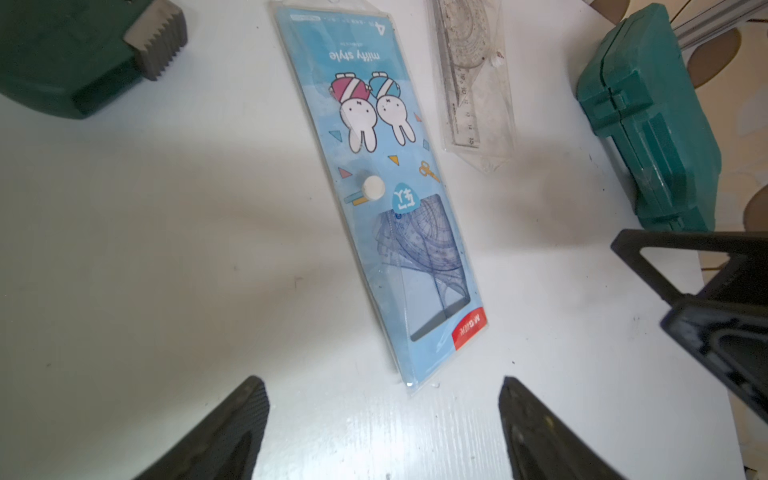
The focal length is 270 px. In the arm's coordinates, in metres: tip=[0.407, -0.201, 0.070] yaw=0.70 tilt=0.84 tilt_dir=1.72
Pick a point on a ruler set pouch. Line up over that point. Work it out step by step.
Ruler set pouch: pixel (342, 47)
Going straight down, the gripper lands at: (331, 363)
Offset right in the image ≈ -0.004 m
Offset up in the image ≈ 0.176 m
Image right, in the arm's axes = (cos(yaw), sin(yaw)) = (cos(0.70), sin(0.70)) = (0.765, 0.644)
Image up, in the arm's axes = (-sin(yaw), cos(yaw)) = (-0.644, 0.765)
Move = offset right × image right + offset up × image up = -0.004 × (0.765, 0.644) + 0.176 × (-0.644, 0.765) = (-0.116, 0.132) m
New position = tip + move = (0.407, -0.201) + (-0.116, 0.132) = (0.291, -0.069) m
Length of the move = √((-0.116)² + 0.132²) = 0.176 m
Lined up before the move (within 0.02 m)? 0.176 ≥ 0.02, so no
